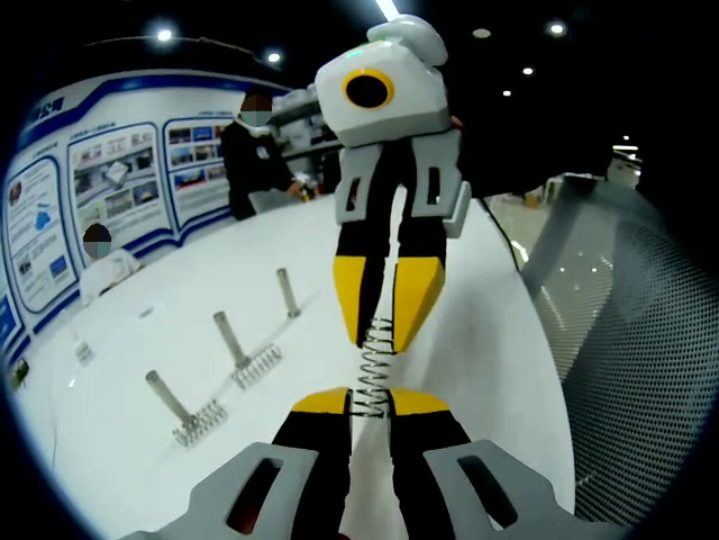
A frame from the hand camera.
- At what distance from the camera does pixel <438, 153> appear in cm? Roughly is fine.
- 12 centimeters.
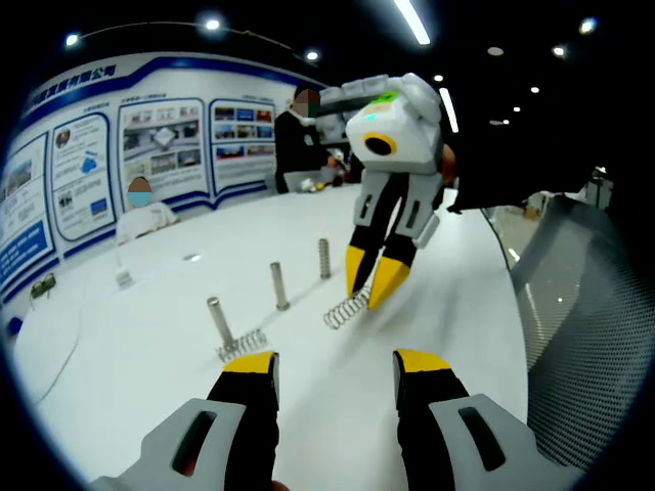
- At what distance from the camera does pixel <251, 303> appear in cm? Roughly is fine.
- 26 centimeters.
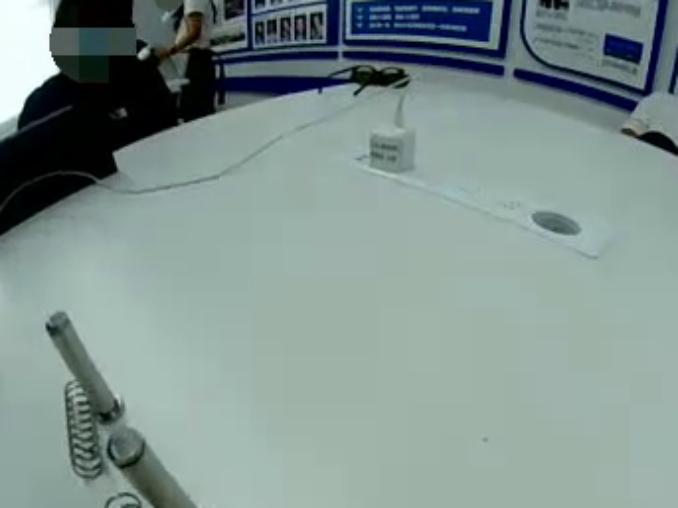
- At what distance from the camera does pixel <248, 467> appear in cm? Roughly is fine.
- 14 centimeters.
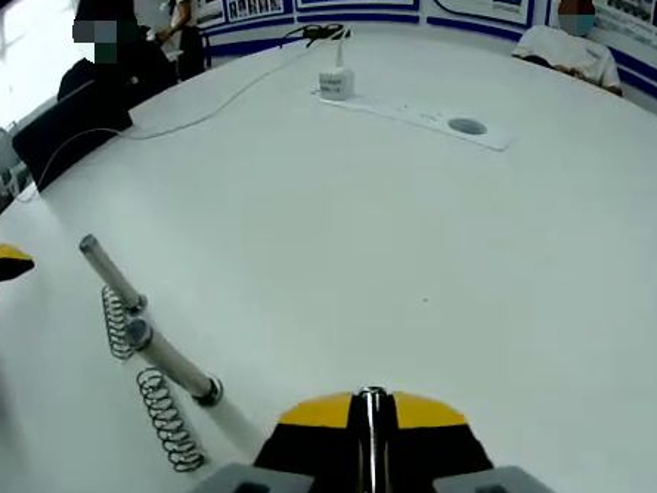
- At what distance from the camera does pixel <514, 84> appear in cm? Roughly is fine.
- 41 centimeters.
